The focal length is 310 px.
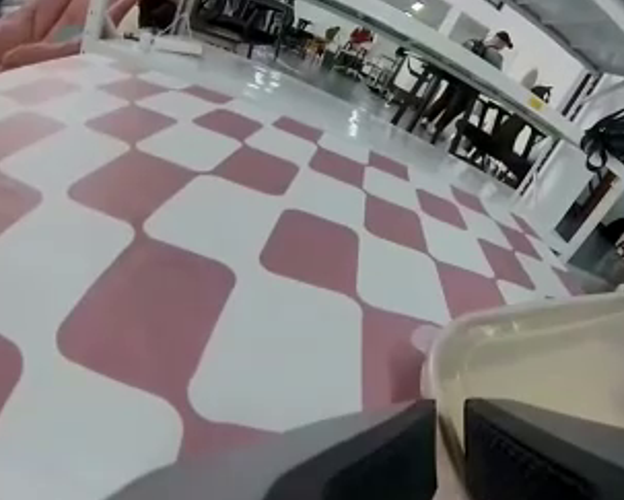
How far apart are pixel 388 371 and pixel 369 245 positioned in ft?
0.41

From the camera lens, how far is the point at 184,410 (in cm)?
12.8

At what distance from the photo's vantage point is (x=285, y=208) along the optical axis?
274 millimetres

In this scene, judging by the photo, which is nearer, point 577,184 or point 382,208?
point 382,208

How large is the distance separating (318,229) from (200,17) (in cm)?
214.7

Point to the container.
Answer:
(571,359)

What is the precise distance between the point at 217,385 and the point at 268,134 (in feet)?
1.08

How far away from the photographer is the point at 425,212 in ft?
1.18

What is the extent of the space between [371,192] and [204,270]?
0.22 m

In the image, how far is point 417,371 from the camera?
0.17 m

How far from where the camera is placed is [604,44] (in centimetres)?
76.9

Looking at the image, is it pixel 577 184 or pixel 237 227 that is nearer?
pixel 237 227

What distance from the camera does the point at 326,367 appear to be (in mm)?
161

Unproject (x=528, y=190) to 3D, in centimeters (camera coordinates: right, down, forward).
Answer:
(126.4, -38.4, 152.9)

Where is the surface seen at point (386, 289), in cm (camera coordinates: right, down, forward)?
(5.2, 2.9, 22.3)

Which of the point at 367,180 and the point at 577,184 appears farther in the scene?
the point at 577,184

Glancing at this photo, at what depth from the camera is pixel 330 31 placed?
6.26 meters

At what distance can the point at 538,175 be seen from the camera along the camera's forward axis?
1459 mm
